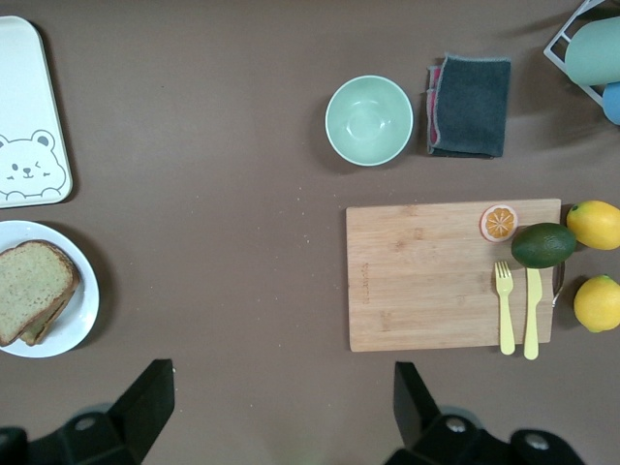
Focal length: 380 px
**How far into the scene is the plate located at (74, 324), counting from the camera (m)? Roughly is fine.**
Roughly 0.60 metres.

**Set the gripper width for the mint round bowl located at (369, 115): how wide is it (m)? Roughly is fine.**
About 0.12 metres, judging by the image.

